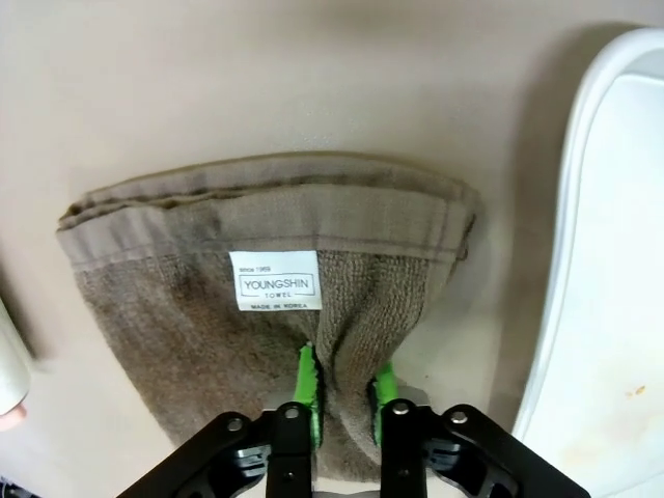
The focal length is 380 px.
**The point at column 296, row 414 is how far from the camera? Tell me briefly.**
It's 9.9 cm away.

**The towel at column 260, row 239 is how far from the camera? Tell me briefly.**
It's 12.0 cm away.

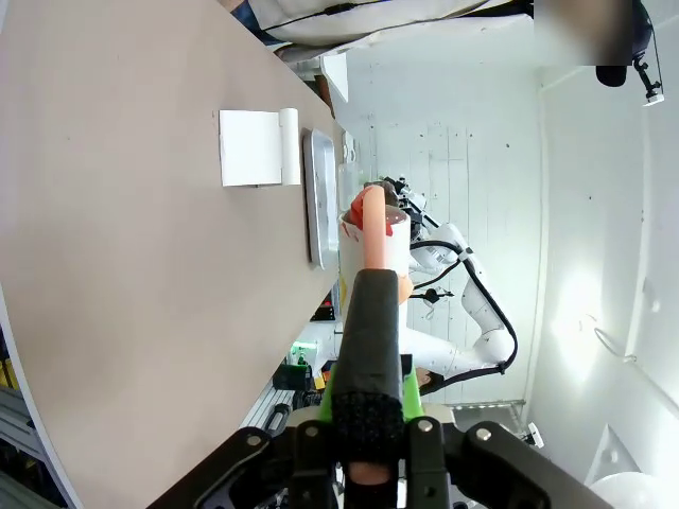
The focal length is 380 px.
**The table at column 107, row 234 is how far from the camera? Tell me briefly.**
It's 27.4 cm away.

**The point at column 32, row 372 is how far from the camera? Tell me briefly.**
It's 18.8 cm away.

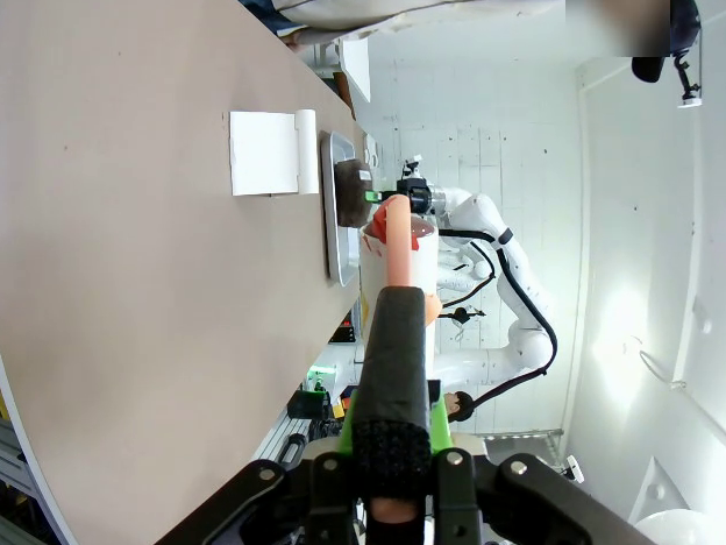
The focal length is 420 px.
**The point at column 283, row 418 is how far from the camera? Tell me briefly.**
It's 103.9 cm away.

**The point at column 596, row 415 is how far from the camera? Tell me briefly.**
It's 317.0 cm away.

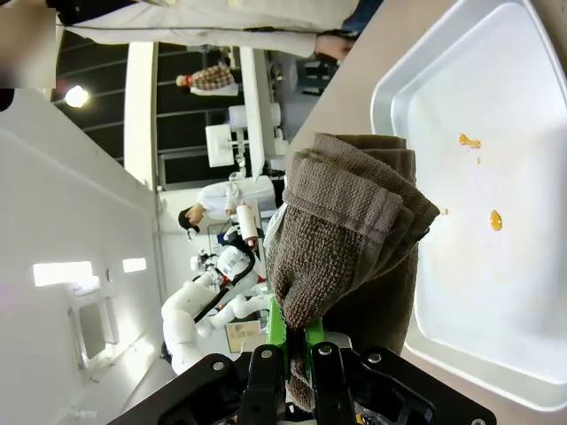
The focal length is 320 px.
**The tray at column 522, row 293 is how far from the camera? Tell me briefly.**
It's 22.4 cm away.

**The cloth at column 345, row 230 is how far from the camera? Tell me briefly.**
It's 11.2 cm away.

